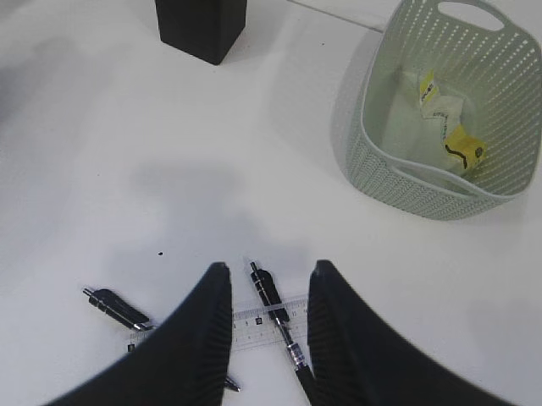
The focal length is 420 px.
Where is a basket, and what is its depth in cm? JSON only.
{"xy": [489, 68], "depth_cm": 45.7}
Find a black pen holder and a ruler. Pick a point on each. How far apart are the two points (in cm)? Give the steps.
Black pen holder: at (201, 29), depth ≈ 42.4 cm
Ruler: at (255, 330), depth ≈ 33.7 cm
Difference across the image ≈ 28.2 cm
Depth difference = 42.4 - 33.7 = 8.7 cm
Straight-line distance = sqrt(difference across the image^2 + depth difference^2) = sqrt(28.2^2 + 8.7^2) = 29.5 cm
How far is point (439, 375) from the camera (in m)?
0.067
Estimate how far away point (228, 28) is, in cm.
43.8
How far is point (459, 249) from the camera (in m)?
0.400
